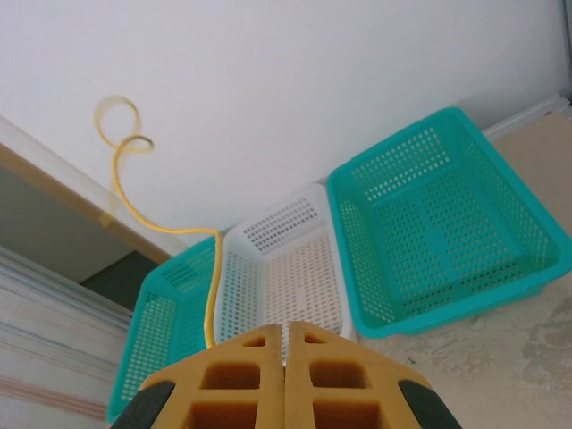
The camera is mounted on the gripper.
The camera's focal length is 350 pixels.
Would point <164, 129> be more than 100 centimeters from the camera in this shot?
no
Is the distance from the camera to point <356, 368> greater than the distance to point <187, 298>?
no
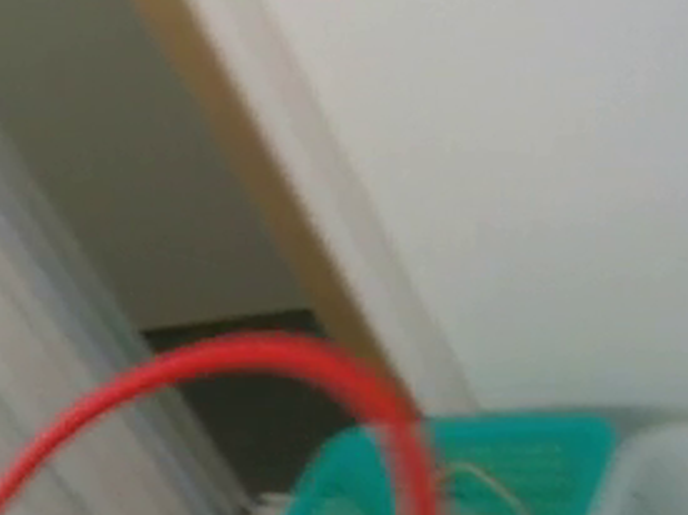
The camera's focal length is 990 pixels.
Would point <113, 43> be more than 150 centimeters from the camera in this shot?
yes
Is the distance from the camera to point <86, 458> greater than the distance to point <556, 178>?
yes
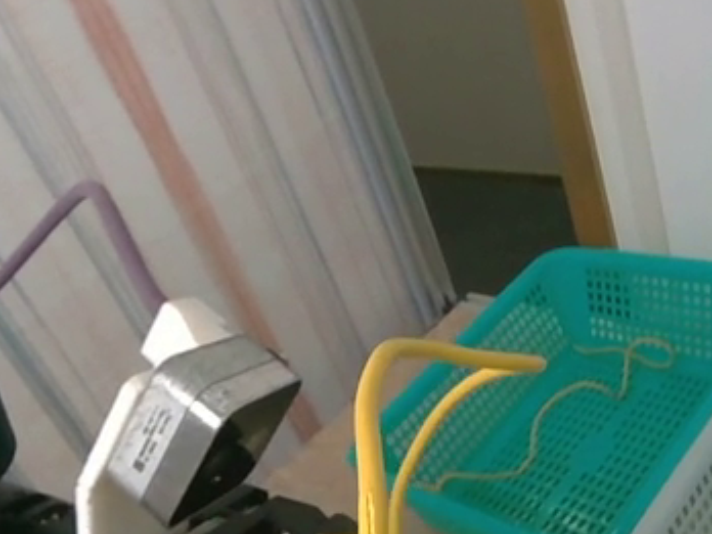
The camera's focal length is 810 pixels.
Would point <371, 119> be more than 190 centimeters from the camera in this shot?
no
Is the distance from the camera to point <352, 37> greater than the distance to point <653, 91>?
yes
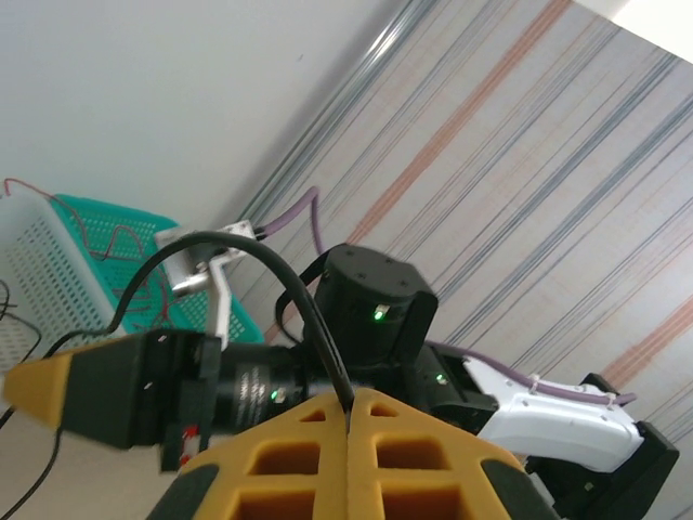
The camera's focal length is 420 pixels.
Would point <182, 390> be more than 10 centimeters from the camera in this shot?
yes
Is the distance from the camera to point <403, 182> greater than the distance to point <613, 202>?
yes
